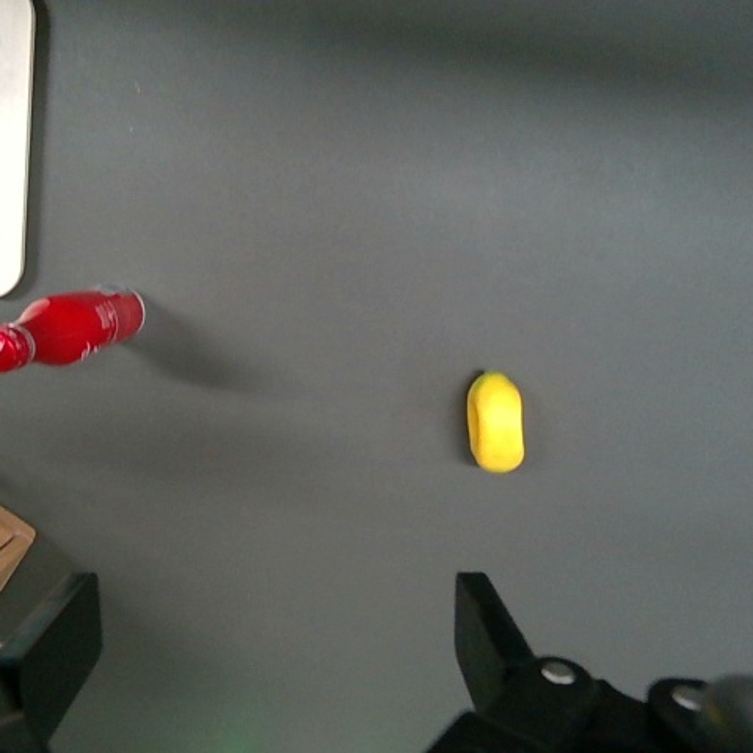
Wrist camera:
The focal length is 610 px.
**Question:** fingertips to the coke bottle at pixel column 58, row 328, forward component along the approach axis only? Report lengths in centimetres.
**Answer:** ~26.6cm

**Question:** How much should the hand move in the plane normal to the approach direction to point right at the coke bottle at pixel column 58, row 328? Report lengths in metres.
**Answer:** left: 0.162m, up: 0.053m

